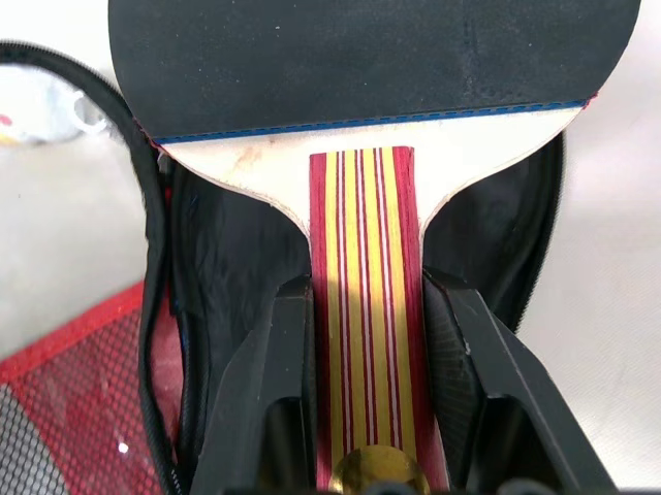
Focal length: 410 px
Question: Report the point-to-point distance between pixel <184, 160> and pixel <494, 145>. In cm, please.
Answer: about 8.3 cm

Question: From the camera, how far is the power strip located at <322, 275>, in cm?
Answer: This photo doesn't show any power strip.

Question: Any table tennis paddle in view? Write 1 for yes and 0 for no.
Answer: 1

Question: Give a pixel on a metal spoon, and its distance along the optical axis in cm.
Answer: I can't tell, because I don't see any metal spoon.

